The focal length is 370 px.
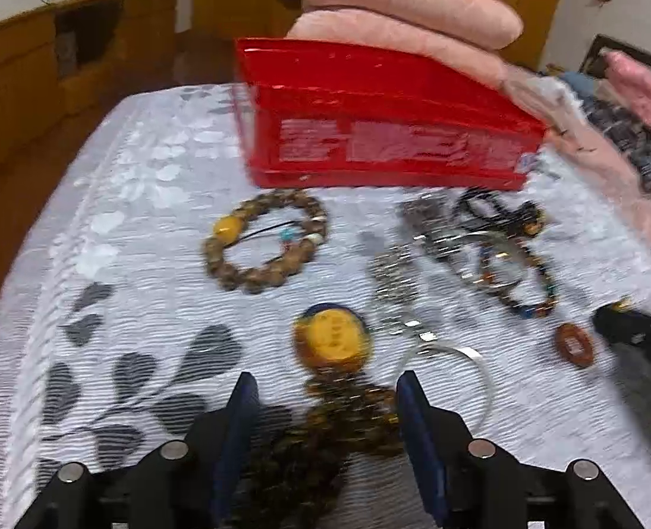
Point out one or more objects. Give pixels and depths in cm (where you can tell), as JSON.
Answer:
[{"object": "red tin box", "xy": [387, 131], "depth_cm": 22.6}, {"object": "dark brown bead necklace", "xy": [327, 446]}, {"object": "wooden cabinet", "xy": [18, 66]}, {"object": "brown wooden ring", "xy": [575, 346]}, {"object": "amber pendant", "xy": [330, 339], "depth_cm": 14.2}, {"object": "wooden bead bracelet", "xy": [265, 247]}]

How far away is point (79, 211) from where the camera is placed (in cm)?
19.3

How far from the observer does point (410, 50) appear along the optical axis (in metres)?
0.867

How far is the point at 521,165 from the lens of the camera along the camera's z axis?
0.276 m

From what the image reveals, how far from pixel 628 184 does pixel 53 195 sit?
128.2 centimetres

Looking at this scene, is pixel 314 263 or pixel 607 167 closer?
pixel 314 263

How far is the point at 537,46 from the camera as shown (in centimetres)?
262.9

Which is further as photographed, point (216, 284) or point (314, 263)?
point (314, 263)

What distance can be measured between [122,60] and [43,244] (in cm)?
220.3

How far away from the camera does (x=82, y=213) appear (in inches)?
7.55

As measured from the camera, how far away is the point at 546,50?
2588mm

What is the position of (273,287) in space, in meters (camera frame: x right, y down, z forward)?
(-0.024, 0.011, 0.171)

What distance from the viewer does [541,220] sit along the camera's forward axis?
24.1cm

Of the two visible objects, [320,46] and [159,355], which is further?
[320,46]

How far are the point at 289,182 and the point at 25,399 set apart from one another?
0.196 m

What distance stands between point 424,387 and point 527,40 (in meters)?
3.812

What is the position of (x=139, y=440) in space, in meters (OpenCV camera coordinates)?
(-0.066, 0.061, 0.106)

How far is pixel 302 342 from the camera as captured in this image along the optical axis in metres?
0.145
